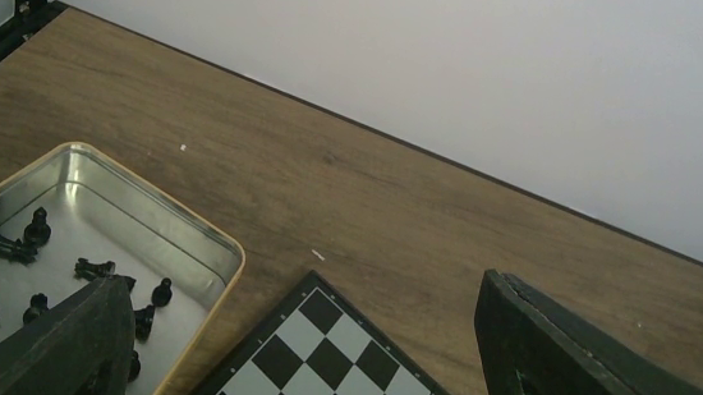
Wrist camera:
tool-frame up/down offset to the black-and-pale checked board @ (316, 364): 26.8 centimetres down
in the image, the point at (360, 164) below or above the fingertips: above
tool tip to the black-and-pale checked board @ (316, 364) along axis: 20.6 centimetres
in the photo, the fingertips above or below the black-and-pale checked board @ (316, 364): above
